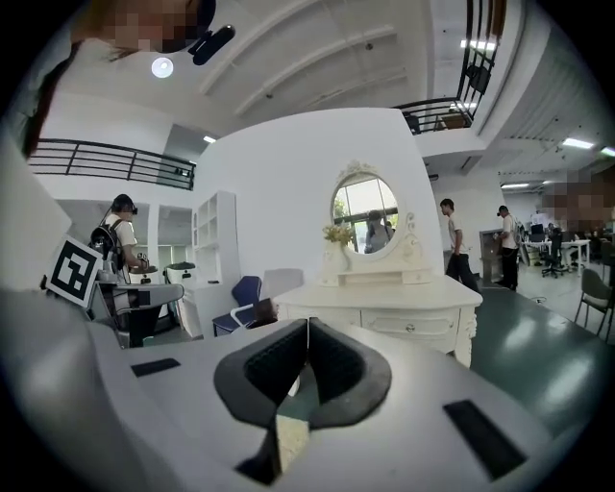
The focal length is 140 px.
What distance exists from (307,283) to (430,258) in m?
0.90

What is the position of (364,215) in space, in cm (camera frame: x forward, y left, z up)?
(93.2, -38.2, 21.7)

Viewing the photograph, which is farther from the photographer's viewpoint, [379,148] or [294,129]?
[294,129]

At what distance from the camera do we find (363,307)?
0.54 meters

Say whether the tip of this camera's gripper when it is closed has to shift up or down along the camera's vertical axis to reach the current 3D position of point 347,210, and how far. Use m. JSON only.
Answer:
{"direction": "up", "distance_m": 0.314}

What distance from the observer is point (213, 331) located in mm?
1239

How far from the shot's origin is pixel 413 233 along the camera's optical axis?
2.481ft

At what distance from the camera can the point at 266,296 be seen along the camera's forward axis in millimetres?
1299

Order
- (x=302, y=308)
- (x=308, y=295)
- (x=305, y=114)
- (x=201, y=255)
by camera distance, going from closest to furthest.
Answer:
(x=302, y=308) → (x=308, y=295) → (x=305, y=114) → (x=201, y=255)

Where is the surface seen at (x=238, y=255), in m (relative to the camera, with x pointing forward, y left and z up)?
(1.686, 0.856, -0.092)

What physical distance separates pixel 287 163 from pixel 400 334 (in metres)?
1.50

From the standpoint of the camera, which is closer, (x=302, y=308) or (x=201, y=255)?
(x=302, y=308)

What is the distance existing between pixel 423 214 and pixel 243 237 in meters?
1.72

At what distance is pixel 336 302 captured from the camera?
62.8 centimetres

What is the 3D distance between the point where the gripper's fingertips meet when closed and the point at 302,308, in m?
0.63

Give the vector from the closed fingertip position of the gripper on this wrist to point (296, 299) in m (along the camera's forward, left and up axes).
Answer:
(0.643, 0.056, -0.224)

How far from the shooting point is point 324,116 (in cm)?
106.0

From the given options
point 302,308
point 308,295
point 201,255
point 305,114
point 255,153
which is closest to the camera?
point 302,308

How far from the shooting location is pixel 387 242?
0.86 meters

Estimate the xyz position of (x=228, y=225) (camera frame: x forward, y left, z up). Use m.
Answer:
(1.618, 0.970, 0.272)

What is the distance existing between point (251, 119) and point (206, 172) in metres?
3.56

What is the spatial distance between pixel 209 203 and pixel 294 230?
4.335 feet

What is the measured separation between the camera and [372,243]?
907 millimetres

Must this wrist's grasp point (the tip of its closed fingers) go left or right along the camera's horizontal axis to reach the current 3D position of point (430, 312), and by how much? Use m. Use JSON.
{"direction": "right", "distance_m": 0.446}

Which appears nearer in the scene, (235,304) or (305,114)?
(305,114)

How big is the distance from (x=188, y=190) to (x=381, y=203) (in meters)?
3.88

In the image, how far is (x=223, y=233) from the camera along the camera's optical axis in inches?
61.29
